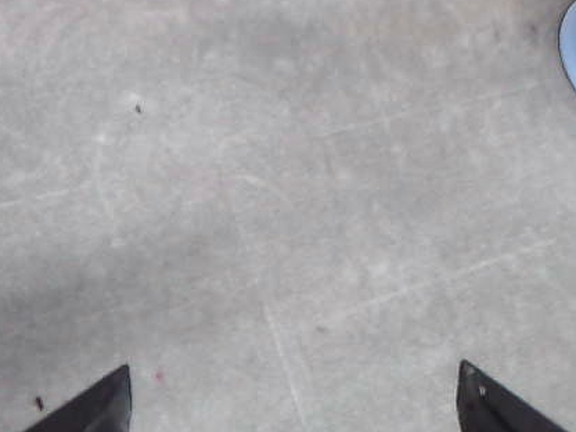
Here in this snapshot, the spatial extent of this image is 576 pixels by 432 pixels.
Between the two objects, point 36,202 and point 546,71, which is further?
point 546,71

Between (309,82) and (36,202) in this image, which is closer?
(36,202)

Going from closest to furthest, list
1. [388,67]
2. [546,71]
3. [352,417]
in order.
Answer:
[352,417] < [388,67] < [546,71]

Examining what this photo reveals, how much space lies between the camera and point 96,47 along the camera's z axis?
0.28 meters

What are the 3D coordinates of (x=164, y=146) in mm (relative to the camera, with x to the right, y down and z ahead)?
(-54, -30, 275)

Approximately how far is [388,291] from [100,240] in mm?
127

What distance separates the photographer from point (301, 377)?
26.3 cm

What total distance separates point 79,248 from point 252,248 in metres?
0.07

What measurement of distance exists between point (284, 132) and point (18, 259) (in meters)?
0.12

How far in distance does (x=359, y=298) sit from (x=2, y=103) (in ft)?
0.56

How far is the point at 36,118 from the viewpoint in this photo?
0.863 ft

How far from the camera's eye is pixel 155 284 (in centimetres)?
25.7

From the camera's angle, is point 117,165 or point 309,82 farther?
point 309,82

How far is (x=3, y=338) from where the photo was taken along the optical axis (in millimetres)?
237

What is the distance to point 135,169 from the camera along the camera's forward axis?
0.27 meters

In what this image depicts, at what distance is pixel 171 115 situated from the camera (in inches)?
10.99

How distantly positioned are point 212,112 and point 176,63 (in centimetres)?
2.8

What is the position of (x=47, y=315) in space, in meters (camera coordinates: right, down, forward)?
(-0.092, 0.038, 0.243)

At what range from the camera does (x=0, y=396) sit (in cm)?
23.1

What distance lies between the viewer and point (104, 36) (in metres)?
0.28

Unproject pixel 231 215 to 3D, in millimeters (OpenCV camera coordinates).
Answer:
(-24, 0, 274)

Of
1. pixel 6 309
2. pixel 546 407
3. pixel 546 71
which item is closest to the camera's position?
pixel 6 309

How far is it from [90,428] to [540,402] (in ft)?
0.81
